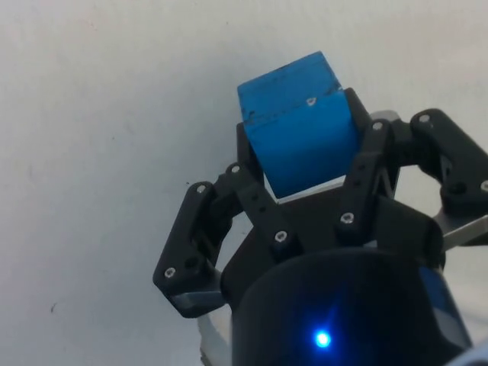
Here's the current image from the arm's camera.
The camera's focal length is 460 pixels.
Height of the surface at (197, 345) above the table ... 0.0cm
